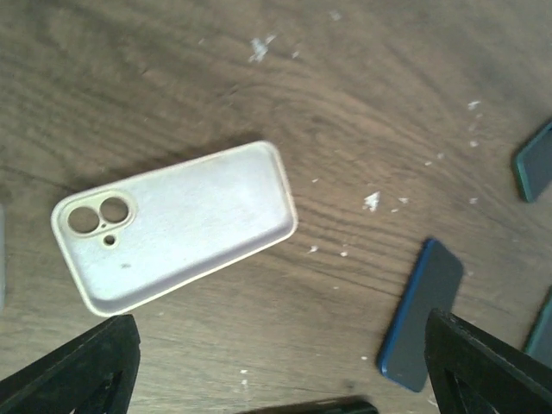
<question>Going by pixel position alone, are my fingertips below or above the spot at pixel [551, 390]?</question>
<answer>above</answer>
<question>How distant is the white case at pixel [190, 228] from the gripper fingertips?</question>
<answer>around 6 inches</answer>
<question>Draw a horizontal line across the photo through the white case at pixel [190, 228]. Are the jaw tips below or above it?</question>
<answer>below</answer>
